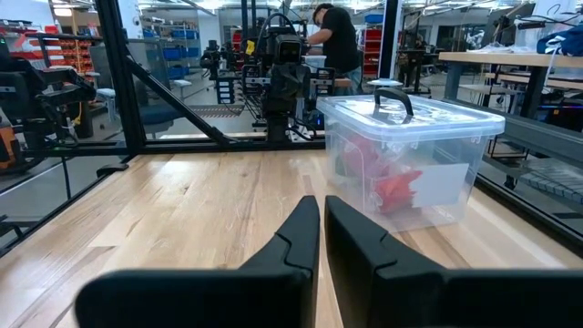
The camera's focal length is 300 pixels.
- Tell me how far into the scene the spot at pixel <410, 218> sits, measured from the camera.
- 0.42 meters or so.
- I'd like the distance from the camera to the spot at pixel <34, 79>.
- Around 0.68 meters.
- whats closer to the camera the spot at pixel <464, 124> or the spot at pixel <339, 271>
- That's the spot at pixel <339, 271>.
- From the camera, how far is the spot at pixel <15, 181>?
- Depth: 2.54 meters.
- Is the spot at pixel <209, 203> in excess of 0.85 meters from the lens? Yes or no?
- No.
